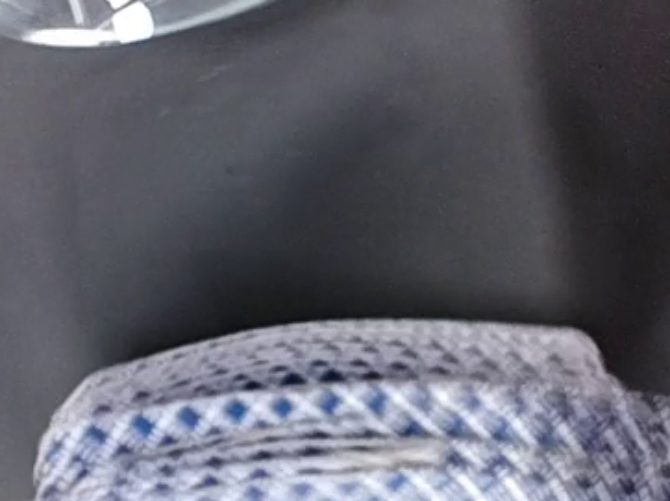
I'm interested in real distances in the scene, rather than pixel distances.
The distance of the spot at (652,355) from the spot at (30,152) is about 3 inches.
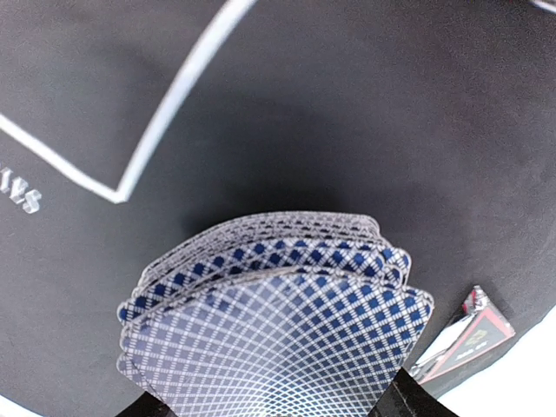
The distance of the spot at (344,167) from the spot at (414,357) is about 5 inches.
